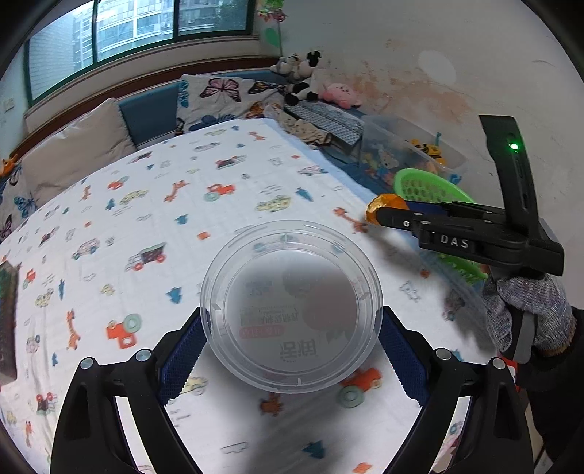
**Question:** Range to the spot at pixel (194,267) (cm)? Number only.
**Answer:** 21.9

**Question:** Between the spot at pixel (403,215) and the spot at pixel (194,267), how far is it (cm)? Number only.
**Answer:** 20.8

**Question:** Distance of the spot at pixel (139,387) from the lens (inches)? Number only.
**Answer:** 2.0

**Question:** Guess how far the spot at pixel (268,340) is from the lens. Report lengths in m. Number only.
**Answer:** 0.108

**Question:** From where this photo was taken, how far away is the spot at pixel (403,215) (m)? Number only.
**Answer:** 0.175

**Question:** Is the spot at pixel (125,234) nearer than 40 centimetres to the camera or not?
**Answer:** yes

